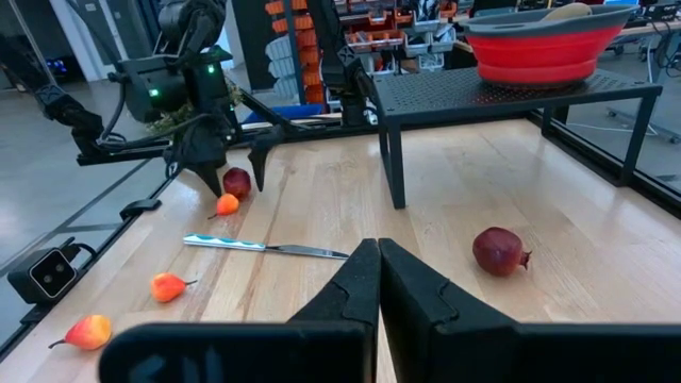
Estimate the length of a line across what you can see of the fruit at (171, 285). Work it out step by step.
Actual size ≈ 2.9 cm
Opposite edges: (162, 274), (179, 294)
Size in pixels = √((179 - 162)² + (294 - 274)²) = 26 px
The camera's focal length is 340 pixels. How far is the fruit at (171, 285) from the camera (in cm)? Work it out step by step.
Distance = focal length · actual size / size in pixels = 340 · 2.9 / 26 = 37.9 cm
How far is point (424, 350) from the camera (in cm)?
6.1
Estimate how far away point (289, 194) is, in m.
0.56
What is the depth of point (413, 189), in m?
0.52
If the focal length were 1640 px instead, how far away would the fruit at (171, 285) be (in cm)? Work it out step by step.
Distance = focal length · actual size / size in pixels = 1640 · 2.9 / 26 = 182.9 cm
